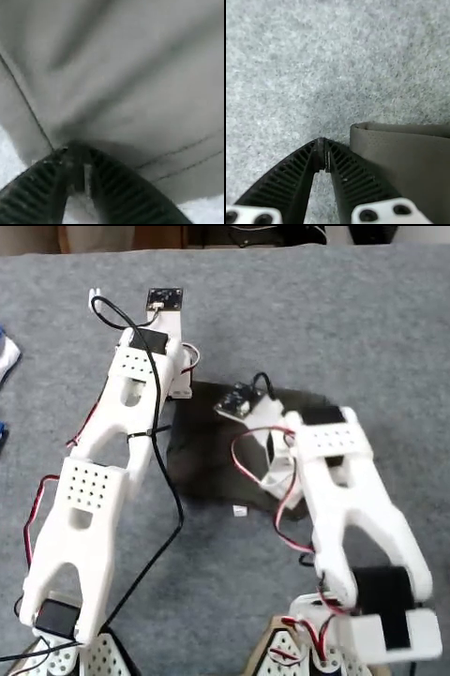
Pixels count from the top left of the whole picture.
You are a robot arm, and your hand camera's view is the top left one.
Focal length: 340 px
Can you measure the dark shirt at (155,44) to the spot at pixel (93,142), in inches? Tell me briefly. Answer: Roughly 1.9 inches.
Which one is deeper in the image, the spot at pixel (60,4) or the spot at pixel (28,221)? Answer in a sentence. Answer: The spot at pixel (60,4), it's more distant.
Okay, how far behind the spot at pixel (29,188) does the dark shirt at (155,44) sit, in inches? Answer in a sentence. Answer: Depth difference is 0.8 inches.
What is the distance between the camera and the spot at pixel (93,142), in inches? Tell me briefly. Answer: Roughly 5.7 inches.
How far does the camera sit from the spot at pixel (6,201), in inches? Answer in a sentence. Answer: Its depth is about 3.9 inches.
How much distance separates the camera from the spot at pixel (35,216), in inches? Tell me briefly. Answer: Looks like 3.7 inches.
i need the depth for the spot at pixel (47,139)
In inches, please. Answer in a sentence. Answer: It's about 5.7 inches away.
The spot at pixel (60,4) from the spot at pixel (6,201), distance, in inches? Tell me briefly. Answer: Close to 2.7 inches.
